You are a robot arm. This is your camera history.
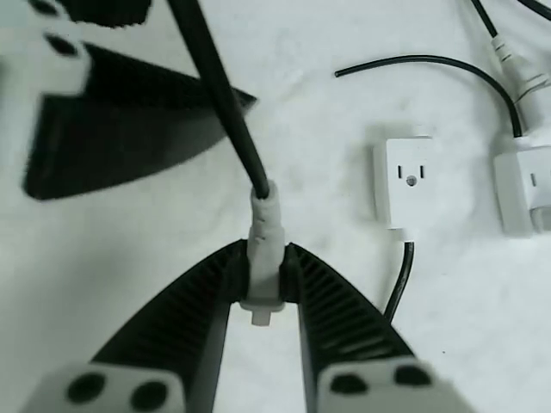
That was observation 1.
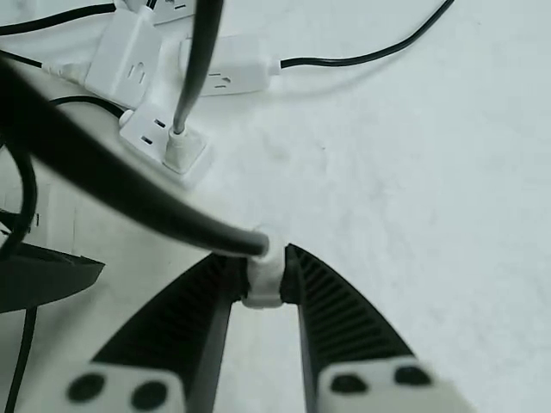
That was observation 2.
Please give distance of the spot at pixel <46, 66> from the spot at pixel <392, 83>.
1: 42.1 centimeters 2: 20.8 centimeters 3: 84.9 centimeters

2

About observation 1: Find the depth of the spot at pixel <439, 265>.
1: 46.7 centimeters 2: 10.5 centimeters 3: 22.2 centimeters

3

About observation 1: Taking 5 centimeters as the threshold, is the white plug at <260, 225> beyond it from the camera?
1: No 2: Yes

2

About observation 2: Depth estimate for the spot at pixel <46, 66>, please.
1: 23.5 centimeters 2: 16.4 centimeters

1

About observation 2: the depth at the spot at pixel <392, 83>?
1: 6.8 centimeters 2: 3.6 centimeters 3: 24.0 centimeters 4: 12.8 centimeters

3

